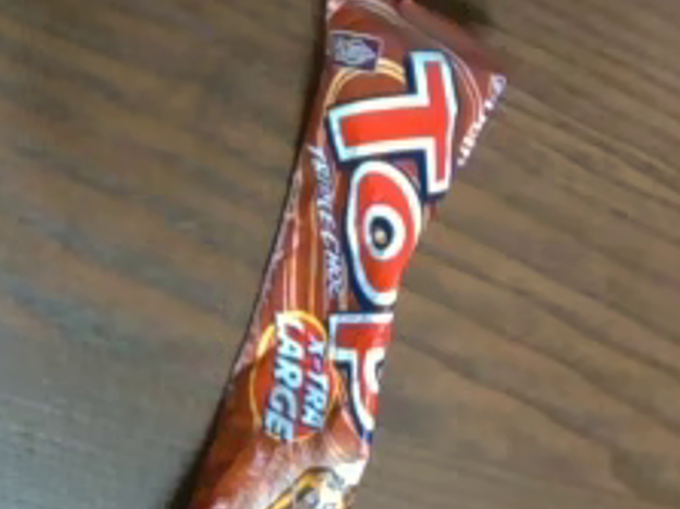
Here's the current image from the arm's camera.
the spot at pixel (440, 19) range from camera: 24.2 centimetres
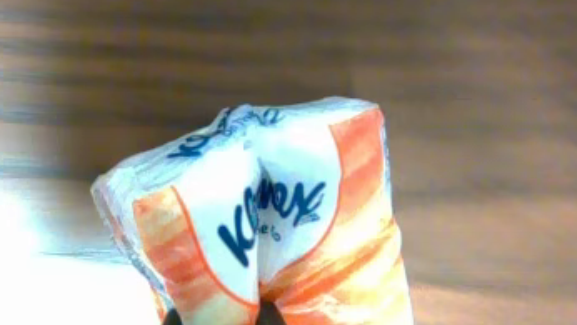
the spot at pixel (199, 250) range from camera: 8.0 centimetres
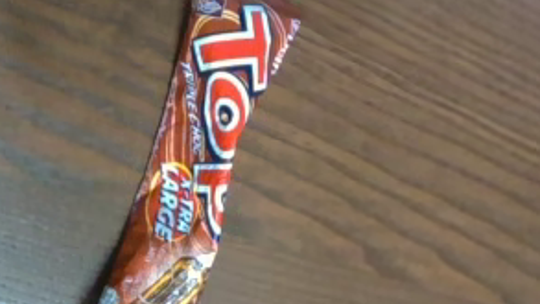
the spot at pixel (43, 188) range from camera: 23.4 centimetres
